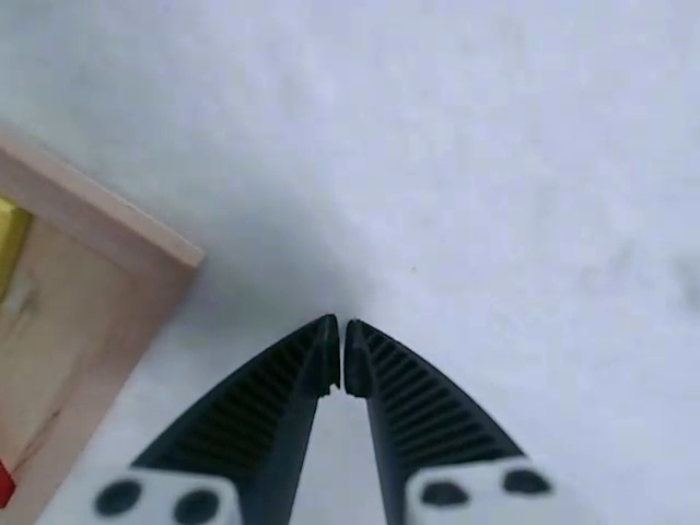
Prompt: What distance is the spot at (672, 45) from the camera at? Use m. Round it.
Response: That's 0.10 m.

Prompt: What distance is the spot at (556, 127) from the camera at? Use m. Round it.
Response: That's 0.11 m.

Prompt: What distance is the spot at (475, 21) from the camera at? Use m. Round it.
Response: That's 0.10 m.

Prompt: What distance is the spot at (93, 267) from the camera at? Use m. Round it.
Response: That's 0.12 m.

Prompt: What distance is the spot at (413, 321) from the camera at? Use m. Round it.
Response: That's 0.13 m.

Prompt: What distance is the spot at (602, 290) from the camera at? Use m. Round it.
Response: That's 0.13 m.

